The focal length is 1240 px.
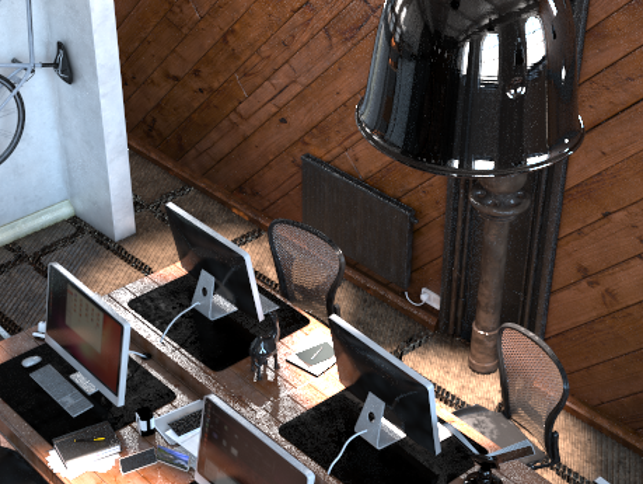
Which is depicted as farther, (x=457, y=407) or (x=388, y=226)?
(x=388, y=226)

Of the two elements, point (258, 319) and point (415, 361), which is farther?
point (415, 361)

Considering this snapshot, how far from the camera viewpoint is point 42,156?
29.4 feet

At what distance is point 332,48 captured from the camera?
7.90 metres

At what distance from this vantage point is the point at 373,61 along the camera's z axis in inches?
93.7

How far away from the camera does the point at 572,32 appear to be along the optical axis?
2.28 meters

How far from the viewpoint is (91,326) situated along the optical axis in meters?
6.26

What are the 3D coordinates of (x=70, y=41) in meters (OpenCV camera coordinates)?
(-1.67, -1.33, 8.37)

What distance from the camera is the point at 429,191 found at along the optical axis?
7726mm

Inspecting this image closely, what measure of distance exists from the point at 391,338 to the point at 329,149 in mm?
1330

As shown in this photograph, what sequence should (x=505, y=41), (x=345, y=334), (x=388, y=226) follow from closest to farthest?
(x=505, y=41) → (x=345, y=334) → (x=388, y=226)

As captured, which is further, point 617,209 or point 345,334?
point 617,209

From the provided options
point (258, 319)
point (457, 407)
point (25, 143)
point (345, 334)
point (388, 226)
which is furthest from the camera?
point (25, 143)

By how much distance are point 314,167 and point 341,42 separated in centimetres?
94

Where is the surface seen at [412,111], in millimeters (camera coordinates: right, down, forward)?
(167, -238, 2276)

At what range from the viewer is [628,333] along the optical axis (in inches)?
273

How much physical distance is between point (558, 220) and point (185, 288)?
2.17m

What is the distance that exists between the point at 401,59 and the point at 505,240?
199 inches

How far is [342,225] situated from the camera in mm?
8373

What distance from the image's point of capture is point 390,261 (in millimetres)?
8142

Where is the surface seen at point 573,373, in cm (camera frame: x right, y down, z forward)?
(151, 79, 738)

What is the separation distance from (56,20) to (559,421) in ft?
13.8

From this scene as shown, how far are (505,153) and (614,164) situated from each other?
4.47 m
